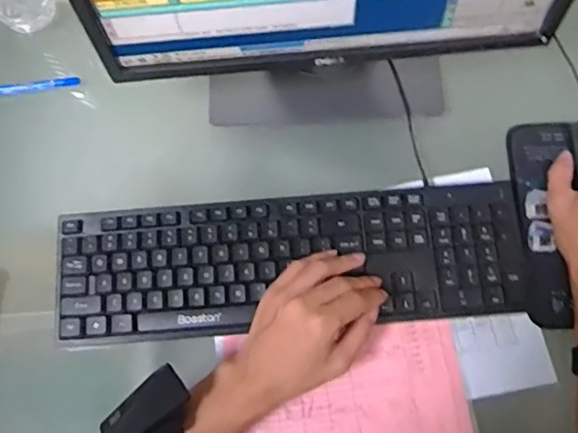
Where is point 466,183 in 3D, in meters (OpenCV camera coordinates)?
(0.173, -0.032, 0.550)

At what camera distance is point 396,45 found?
512 mm

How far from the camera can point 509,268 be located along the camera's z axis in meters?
0.517

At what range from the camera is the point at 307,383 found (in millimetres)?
472

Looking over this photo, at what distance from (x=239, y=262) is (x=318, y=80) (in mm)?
214

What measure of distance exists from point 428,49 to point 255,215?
8.71 inches

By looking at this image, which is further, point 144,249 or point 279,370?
point 144,249

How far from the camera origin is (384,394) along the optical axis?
20.03 inches

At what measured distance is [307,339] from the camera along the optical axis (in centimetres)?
44.3

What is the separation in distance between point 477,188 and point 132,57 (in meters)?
0.340

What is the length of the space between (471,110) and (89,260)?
1.345 feet

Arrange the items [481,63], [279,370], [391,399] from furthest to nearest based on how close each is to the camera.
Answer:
1. [481,63]
2. [391,399]
3. [279,370]

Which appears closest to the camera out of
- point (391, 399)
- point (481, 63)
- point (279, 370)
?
point (279, 370)

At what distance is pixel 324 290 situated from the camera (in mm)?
470

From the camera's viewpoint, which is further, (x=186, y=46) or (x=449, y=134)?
(x=449, y=134)

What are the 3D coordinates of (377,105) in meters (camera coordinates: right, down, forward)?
(0.093, -0.117, 0.595)

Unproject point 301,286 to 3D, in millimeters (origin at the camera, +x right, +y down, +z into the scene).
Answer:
(10, 58, 475)

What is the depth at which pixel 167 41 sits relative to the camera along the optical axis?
18.99 inches

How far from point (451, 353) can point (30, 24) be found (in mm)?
563

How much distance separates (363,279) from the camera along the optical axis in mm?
499

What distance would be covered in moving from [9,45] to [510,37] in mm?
533

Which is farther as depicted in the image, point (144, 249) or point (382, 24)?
point (144, 249)

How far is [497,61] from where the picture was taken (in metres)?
0.572
